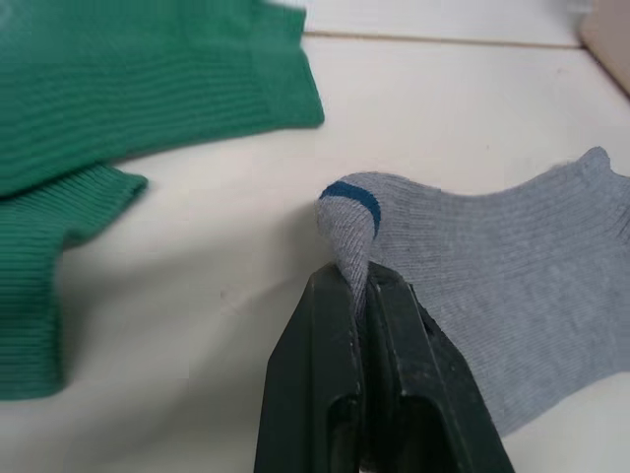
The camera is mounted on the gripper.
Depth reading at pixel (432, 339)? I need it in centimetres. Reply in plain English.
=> Close to 6.7 centimeters.
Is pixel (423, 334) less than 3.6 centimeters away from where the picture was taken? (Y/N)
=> N
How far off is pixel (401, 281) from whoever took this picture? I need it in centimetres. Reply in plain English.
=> 7.7 centimeters.
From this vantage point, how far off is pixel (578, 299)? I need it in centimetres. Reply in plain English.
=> 13.3 centimeters.
